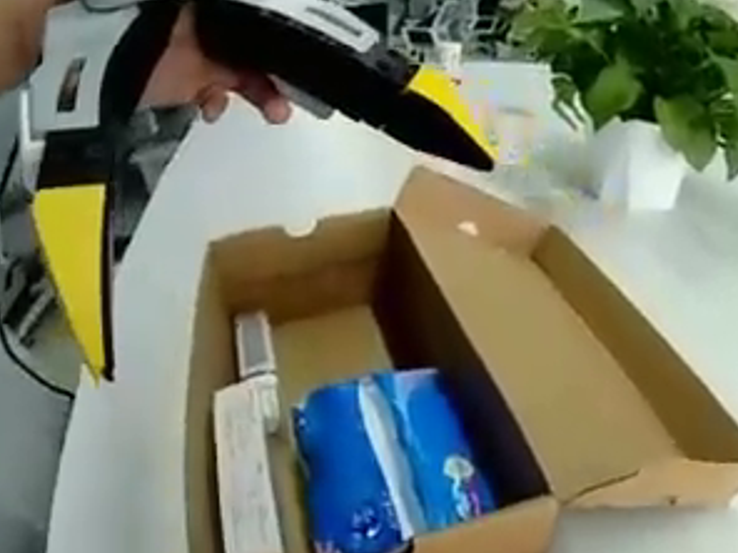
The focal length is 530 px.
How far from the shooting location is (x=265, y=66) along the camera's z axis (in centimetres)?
20.4

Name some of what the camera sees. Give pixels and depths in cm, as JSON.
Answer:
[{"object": "dark blue soft pack", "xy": [390, 462], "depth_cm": 24.4}, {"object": "potted plant", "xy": [664, 61], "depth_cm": 49.1}]

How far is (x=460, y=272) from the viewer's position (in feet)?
1.182

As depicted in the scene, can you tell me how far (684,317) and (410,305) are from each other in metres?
0.260

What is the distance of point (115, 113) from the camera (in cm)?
14.7

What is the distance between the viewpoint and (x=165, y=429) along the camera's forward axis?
1.183 feet

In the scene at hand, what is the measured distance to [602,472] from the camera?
0.727 ft

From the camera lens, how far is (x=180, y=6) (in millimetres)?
187

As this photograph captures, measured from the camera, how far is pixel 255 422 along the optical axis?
273mm

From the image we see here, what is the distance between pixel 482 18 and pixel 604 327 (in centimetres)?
587.6

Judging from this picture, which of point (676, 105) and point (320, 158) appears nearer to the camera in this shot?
point (676, 105)

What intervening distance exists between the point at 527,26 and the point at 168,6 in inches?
21.96

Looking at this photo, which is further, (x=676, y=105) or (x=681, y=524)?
(x=676, y=105)

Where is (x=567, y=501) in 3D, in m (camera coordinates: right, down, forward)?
(0.076, 0.089, 0.183)

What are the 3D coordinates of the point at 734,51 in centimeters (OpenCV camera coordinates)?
(38.4, -28.2, 45.5)

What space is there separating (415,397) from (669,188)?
0.516m

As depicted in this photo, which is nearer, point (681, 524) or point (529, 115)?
point (681, 524)

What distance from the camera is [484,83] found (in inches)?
52.32
